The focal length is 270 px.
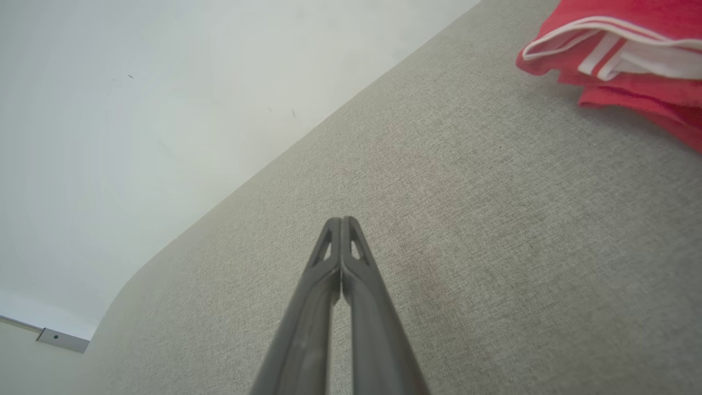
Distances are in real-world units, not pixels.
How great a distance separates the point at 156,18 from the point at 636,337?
2.287 ft

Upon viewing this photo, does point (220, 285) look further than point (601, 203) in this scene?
Yes

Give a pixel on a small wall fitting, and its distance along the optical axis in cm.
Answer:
(62, 340), 95.1 cm

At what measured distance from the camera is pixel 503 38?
0.816 feet

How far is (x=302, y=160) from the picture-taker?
349 millimetres

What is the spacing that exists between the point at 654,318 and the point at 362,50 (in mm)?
559

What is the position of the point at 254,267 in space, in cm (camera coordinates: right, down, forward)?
(-9.3, 4.8, 25.6)

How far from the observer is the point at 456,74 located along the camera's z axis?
255 millimetres

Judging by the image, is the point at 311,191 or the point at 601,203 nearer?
the point at 601,203

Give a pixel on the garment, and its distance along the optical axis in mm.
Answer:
(619, 60), 123 mm

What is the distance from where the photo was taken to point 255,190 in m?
0.385

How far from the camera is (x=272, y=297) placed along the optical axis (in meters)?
0.217

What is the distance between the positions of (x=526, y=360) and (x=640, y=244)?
0.069 metres

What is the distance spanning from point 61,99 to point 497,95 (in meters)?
0.776

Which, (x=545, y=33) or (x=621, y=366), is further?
(x=545, y=33)

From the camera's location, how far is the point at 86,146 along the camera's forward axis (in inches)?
22.60

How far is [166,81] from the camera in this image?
1.699 feet

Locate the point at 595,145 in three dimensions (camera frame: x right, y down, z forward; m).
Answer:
(0.131, -0.039, 0.142)

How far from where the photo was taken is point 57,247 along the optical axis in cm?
72.1
